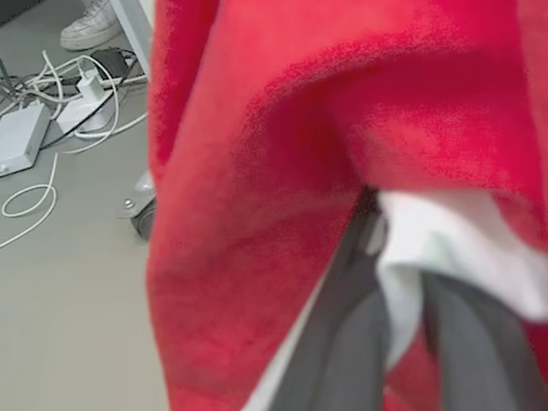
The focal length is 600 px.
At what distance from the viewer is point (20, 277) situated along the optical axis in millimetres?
997

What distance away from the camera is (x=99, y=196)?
109.0 centimetres

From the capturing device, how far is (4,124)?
137.5cm

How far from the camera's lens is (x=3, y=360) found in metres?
0.882

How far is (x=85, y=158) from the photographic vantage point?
1198mm

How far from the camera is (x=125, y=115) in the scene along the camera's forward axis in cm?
128.3

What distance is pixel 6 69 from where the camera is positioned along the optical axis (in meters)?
1.622

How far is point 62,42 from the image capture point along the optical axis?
164.9cm

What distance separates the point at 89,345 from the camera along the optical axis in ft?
2.768
